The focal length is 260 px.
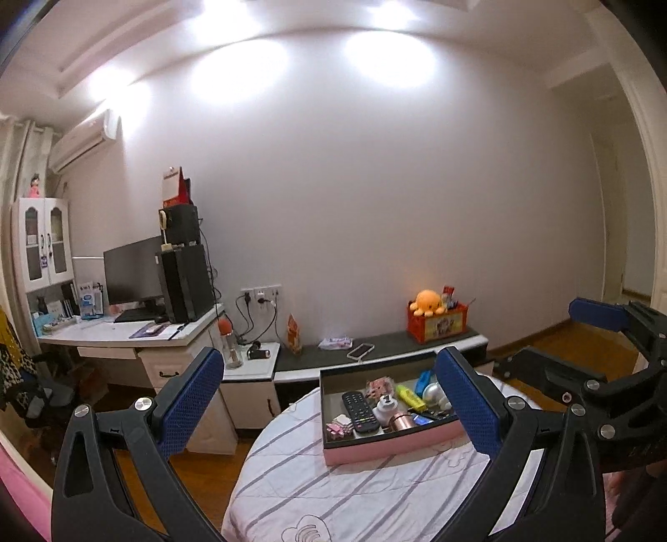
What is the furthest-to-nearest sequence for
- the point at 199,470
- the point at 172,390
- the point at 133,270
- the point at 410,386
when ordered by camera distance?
1. the point at 133,270
2. the point at 199,470
3. the point at 410,386
4. the point at 172,390

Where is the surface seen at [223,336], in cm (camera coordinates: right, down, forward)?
(-52.0, 31.0, 119.2)

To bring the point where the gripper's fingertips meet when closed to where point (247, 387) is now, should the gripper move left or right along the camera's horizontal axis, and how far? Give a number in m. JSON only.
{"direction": "left", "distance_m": 0.392}

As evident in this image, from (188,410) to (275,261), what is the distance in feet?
4.58

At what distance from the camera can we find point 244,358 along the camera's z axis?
1323 mm

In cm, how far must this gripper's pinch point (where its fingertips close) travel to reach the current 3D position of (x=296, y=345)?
134.8

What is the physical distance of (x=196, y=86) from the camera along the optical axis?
1.23m

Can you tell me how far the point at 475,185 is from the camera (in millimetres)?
1441

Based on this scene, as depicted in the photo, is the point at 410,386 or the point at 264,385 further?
the point at 264,385

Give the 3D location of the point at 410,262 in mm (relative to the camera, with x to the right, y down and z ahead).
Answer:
(505, -74, 1493)

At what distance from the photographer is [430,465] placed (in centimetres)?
30.0

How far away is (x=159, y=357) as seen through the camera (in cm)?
92.7

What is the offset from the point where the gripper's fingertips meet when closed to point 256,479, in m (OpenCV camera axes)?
(-0.114, 0.298, 0.176)

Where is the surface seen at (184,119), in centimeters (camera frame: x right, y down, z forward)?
(-93.1, -101.5, 126.4)

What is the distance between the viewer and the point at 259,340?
1.50 meters

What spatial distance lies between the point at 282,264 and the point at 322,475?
3.995ft

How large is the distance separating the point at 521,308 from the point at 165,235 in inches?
96.75

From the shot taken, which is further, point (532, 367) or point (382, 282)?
point (382, 282)

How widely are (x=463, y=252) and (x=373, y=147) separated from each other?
87.6cm

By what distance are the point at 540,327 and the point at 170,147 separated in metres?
3.20

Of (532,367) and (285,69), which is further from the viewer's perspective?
(285,69)

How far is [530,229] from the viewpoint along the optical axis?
1.51 m

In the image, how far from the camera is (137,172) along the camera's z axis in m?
1.29

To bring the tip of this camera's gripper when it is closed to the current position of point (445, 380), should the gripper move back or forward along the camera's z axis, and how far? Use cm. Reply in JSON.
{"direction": "back", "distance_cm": 3.4}

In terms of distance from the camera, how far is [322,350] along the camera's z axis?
1435 millimetres

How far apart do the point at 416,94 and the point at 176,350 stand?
6.553 feet

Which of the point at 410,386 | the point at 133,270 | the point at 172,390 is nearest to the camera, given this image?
the point at 172,390
